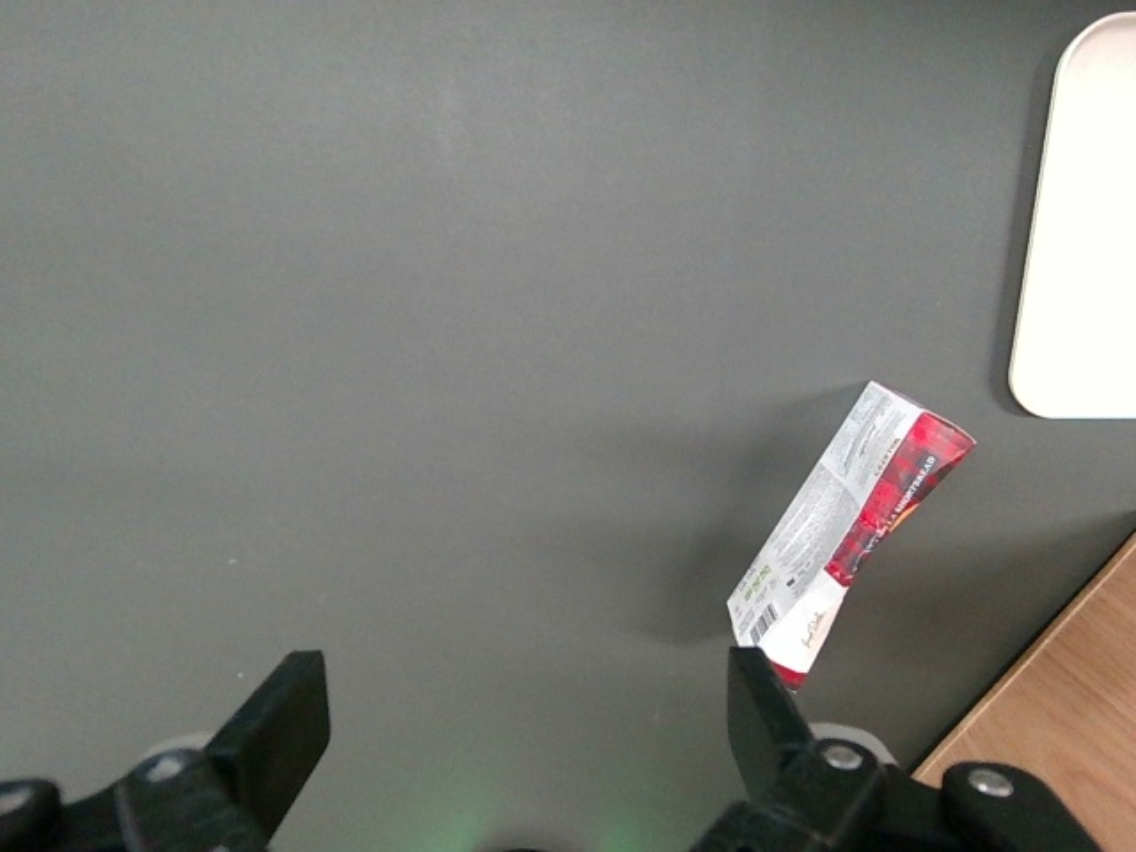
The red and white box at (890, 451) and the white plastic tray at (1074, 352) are 18 cm apart.
